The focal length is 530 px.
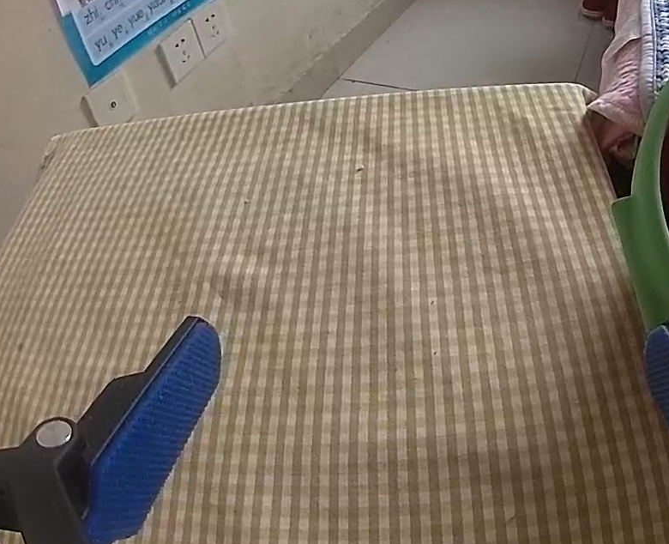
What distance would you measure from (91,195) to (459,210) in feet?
1.09

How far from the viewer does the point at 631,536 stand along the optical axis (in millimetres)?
203

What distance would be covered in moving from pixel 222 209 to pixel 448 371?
0.717 feet

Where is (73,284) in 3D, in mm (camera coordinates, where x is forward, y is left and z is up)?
(391, 212, -18)

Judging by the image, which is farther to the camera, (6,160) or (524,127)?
(6,160)

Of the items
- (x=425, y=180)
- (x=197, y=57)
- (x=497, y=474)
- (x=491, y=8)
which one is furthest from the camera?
(x=491, y=8)

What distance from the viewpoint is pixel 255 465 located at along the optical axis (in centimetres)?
27.6

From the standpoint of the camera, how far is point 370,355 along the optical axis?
30.4 cm

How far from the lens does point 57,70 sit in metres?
0.68

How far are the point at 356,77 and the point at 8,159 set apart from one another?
0.92 m

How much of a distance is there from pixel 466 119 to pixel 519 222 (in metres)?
0.13

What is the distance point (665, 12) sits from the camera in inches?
15.61

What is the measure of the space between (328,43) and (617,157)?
3.394 feet

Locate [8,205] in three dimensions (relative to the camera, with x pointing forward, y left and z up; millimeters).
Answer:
(680, 496, 74)

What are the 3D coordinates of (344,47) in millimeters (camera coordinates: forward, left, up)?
(1301, -14, 585)

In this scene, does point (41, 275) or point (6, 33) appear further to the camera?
point (6, 33)

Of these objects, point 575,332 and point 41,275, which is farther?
point 41,275

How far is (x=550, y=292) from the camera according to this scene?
0.30 metres

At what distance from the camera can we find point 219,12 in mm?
912

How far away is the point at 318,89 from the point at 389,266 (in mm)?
1026

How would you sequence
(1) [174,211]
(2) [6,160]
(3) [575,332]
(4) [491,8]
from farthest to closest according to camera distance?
(4) [491,8]
(2) [6,160]
(1) [174,211]
(3) [575,332]

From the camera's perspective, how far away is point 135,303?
36.7cm

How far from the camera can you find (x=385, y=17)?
1.41 metres
